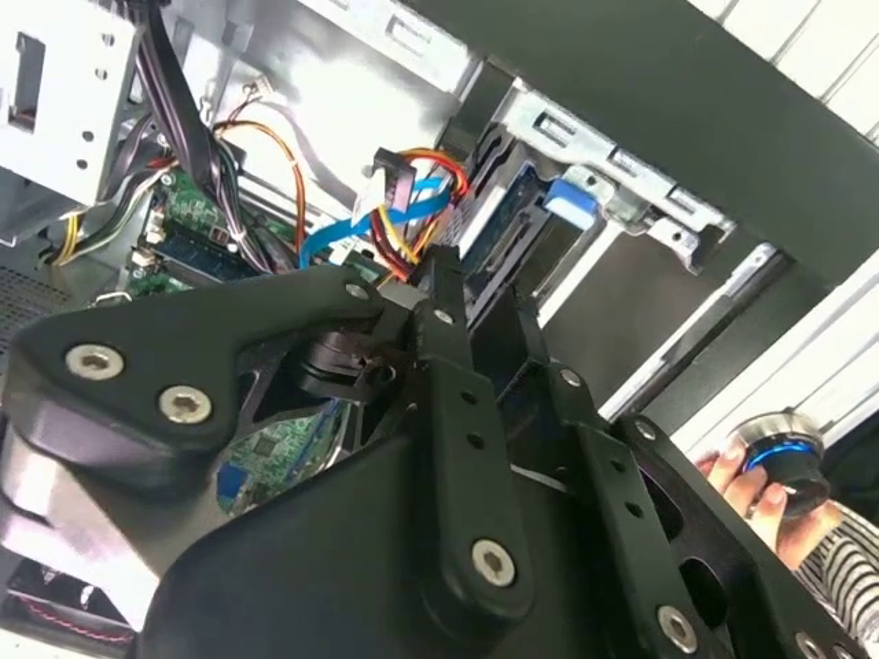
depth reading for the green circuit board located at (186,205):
331 millimeters
